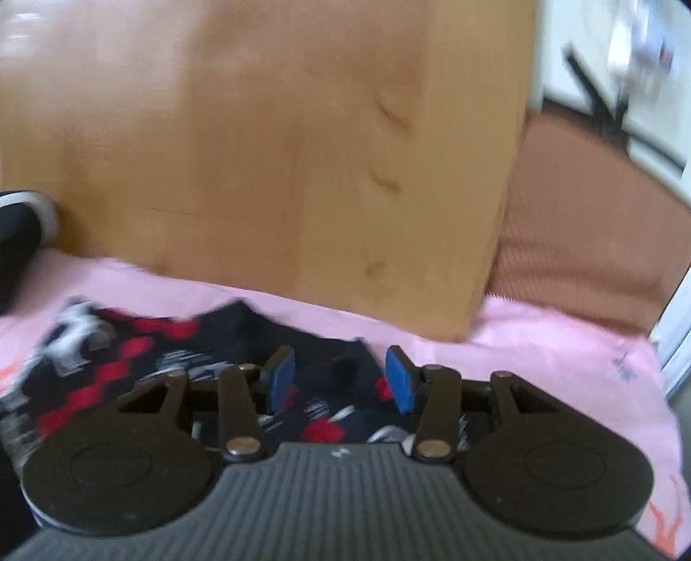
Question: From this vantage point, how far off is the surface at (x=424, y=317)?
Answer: 25.5 cm

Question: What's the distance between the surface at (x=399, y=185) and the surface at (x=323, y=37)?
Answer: 11.1 cm

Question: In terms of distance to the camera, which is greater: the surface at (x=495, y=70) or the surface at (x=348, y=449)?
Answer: The surface at (x=495, y=70)

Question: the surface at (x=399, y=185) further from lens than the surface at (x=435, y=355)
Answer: No

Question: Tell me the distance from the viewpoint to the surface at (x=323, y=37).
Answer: 15.7 cm

